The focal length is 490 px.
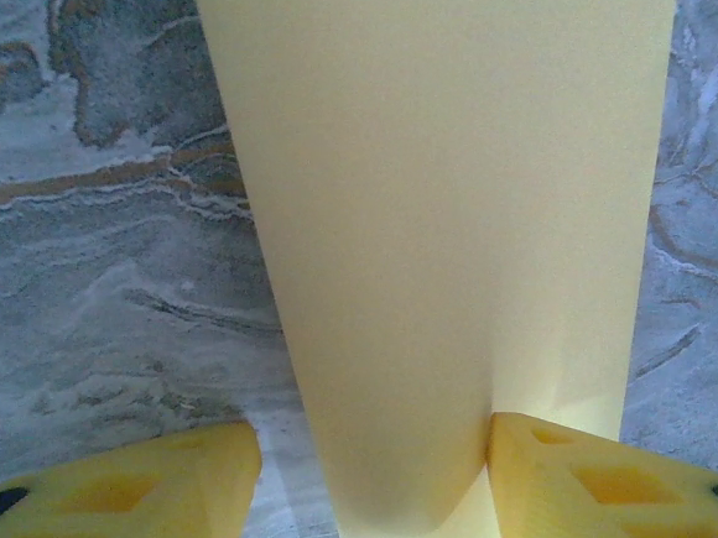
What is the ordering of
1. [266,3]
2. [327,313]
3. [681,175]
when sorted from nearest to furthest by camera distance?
[266,3]
[327,313]
[681,175]

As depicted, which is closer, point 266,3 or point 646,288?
point 266,3

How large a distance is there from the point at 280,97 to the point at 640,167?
77 millimetres

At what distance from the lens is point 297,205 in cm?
7.3

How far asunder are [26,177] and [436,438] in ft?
0.264

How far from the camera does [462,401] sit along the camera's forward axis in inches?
3.74

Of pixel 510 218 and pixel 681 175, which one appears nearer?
pixel 510 218

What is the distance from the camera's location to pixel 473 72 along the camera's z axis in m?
0.074

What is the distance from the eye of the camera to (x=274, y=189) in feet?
0.236

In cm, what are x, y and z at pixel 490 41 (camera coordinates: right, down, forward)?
(2.0, -3.5, 7.3)

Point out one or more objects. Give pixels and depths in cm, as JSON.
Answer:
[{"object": "bare table", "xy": [103, 270], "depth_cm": 7.0}, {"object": "paper", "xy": [449, 209], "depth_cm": 8.1}]

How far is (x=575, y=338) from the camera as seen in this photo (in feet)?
0.356

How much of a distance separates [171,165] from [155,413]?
0.042 metres

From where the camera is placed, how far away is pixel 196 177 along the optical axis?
0.070 metres

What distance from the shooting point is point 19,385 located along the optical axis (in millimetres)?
71

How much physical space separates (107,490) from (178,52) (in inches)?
2.50

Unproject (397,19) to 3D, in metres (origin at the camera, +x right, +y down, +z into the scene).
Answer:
(0.005, -0.035, 0.066)

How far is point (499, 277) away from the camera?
3.56 inches
